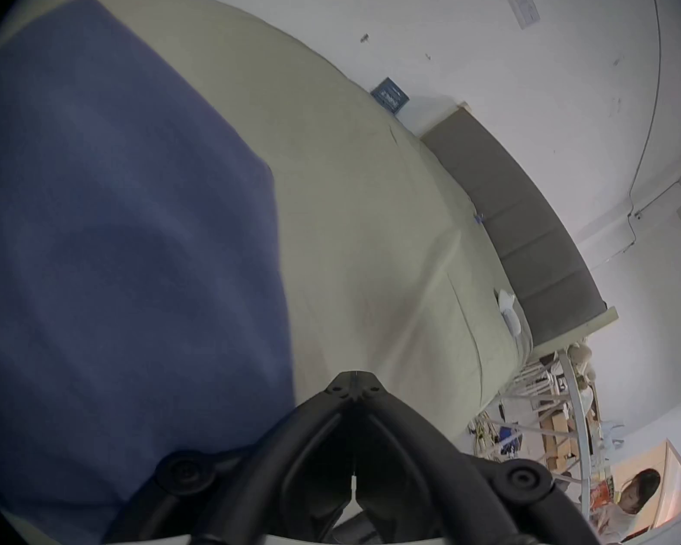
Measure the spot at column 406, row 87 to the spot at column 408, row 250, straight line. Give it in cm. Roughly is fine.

110 centimetres

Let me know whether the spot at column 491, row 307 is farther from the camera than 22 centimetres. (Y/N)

Y

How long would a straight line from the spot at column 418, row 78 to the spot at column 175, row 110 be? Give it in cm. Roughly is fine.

121 centimetres

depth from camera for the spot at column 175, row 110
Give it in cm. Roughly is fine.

13 centimetres

